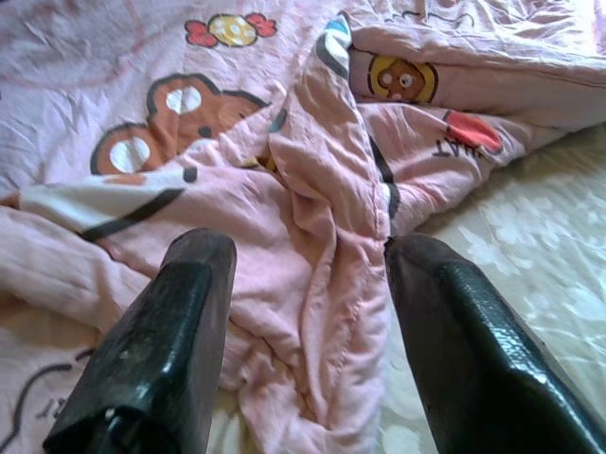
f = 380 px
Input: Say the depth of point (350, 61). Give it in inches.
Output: around 15.4 inches
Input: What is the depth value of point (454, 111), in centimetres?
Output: around 39.0 centimetres
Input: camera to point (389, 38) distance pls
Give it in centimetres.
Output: around 38.2 centimetres
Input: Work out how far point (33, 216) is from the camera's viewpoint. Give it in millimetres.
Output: around 247 millimetres
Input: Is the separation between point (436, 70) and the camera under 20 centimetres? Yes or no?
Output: no
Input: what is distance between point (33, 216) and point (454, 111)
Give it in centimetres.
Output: around 38.2 centimetres
